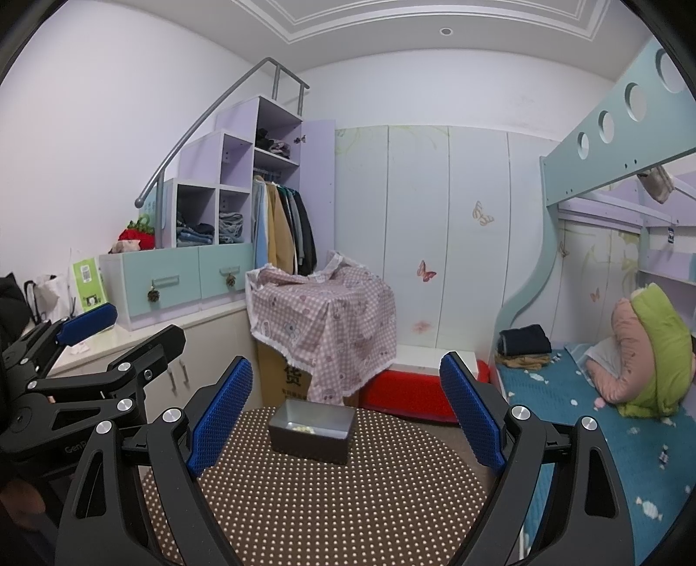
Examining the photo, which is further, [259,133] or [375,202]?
[375,202]

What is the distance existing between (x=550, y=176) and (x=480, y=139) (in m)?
0.507

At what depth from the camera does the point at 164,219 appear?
0.923m

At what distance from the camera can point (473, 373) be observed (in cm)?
129.5

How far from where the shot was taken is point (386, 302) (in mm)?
1562

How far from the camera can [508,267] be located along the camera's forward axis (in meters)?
1.432

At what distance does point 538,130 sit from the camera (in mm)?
1180

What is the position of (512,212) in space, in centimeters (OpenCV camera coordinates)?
(104.1, -47.1, 136.5)

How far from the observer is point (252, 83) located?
5.290ft

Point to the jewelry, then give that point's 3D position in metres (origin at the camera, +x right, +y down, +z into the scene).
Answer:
(305, 429), at (-0.063, 0.234, 0.405)

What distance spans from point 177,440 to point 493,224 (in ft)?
5.695

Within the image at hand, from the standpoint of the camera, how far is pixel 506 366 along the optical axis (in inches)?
49.44

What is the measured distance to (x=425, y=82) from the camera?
1408 mm

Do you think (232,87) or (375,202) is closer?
(232,87)

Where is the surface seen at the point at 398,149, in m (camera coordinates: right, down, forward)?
(0.368, -0.915, 1.572)

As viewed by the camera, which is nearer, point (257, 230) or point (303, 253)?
point (257, 230)

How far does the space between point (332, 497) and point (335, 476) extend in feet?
0.161

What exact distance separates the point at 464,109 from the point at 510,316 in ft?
4.572
